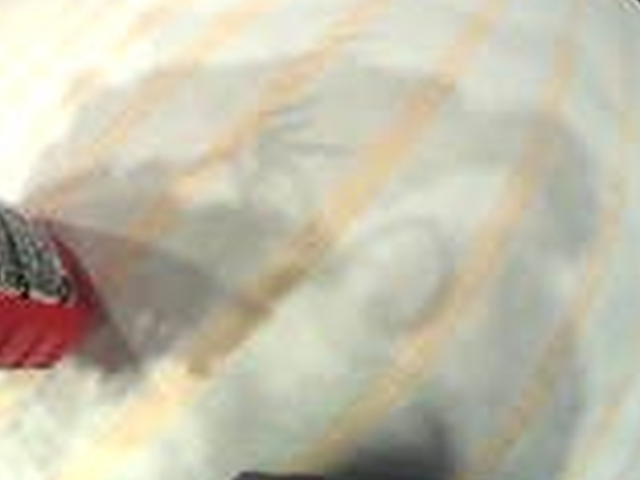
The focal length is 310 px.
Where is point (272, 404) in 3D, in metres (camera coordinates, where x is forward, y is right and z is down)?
(0.123, -0.017, 0.070)

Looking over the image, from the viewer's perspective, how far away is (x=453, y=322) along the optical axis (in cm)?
13.6

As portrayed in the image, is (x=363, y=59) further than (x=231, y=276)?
Yes

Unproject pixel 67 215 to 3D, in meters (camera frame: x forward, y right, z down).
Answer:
(0.136, -0.141, -0.013)

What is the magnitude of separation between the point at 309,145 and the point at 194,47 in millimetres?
108

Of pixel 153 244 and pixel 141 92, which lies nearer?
pixel 153 244

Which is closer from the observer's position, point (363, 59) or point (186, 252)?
point (186, 252)

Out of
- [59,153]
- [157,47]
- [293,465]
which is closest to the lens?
[293,465]

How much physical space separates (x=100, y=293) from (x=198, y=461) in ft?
0.31

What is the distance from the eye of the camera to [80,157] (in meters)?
0.15

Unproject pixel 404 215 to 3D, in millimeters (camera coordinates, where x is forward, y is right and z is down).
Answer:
(146, 39, -11)

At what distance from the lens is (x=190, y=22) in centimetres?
17.5

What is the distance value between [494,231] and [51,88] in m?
0.31

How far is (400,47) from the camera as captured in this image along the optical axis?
0.17m

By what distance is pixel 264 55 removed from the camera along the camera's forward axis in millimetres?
167

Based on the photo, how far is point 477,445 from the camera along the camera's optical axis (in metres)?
0.12

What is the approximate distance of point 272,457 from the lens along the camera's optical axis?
0.12 meters

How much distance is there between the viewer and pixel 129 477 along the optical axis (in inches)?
4.23

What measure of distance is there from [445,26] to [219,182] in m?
0.18

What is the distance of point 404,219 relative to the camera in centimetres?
14.6

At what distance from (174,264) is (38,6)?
368 mm

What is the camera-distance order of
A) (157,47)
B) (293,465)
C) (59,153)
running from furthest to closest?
(157,47), (59,153), (293,465)

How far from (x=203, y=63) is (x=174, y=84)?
2.3 cm
